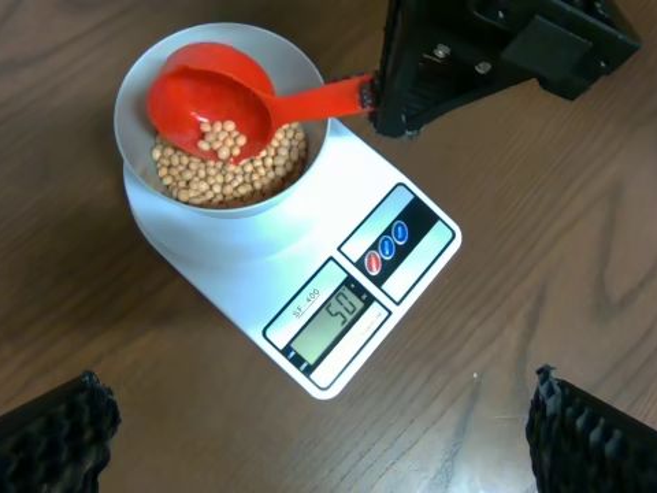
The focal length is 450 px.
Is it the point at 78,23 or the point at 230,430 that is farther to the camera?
the point at 78,23

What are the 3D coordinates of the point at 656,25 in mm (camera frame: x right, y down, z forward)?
(294, -199, 399)

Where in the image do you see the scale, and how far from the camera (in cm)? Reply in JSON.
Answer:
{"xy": [353, 163], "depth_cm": 31.2}

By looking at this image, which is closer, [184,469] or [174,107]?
[174,107]

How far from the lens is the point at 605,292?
0.33 metres

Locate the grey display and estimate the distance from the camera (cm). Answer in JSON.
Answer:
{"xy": [341, 314], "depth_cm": 28.9}

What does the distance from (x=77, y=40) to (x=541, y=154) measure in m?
0.38

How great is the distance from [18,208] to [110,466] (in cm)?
18.6

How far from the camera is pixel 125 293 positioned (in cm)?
29.8

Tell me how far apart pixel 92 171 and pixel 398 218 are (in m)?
0.22

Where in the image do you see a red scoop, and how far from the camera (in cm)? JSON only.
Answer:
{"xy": [218, 95], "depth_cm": 22.9}

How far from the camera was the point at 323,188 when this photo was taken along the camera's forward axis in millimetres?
299

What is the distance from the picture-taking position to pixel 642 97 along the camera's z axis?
0.38 m

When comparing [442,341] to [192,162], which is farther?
[442,341]

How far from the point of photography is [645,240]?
1.116 ft

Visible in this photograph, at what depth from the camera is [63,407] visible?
0.264ft

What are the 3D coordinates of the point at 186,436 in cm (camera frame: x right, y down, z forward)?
(-8.9, 11.9, 27.8)

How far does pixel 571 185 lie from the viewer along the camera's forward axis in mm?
347

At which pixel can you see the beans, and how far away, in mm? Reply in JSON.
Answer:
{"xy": [225, 174], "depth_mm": 271}

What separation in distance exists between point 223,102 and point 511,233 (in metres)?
0.23

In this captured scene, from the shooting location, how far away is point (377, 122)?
22.7 centimetres
